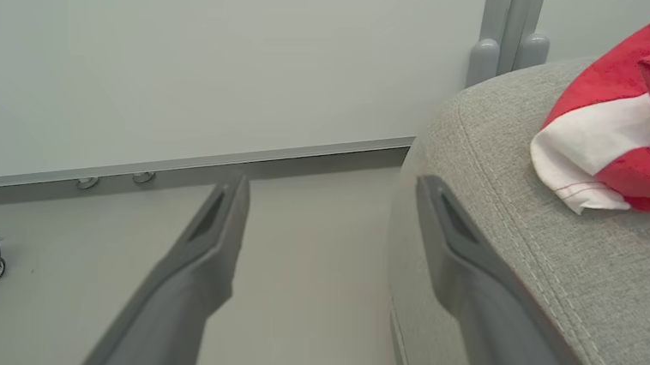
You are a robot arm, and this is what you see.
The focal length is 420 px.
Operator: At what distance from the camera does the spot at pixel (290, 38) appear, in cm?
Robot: Roughly 54.2 centimetres
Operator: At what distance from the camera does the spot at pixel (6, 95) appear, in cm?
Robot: Roughly 56.8 centimetres
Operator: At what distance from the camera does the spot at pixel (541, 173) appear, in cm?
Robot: Roughly 21.9 centimetres
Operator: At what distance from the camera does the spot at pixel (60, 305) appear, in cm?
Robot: Roughly 58.6 centimetres
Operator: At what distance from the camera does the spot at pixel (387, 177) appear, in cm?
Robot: Roughly 72.2 centimetres
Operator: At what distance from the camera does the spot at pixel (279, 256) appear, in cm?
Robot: Roughly 62.1 centimetres
